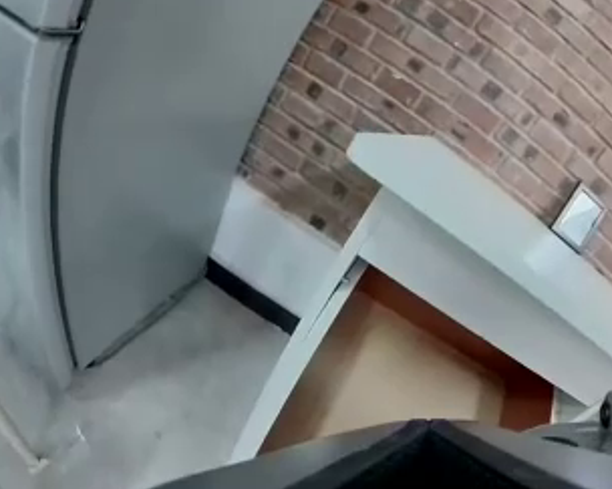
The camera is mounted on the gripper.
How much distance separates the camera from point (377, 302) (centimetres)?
39.1 cm.

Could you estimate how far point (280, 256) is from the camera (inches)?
The camera is 37.0 in from point (280, 256).

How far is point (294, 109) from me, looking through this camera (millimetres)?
Its depth is about 796 mm.

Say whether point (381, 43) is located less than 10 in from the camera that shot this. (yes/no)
no

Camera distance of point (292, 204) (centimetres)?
89.2 cm from the camera.

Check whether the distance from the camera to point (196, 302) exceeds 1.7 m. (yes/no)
no

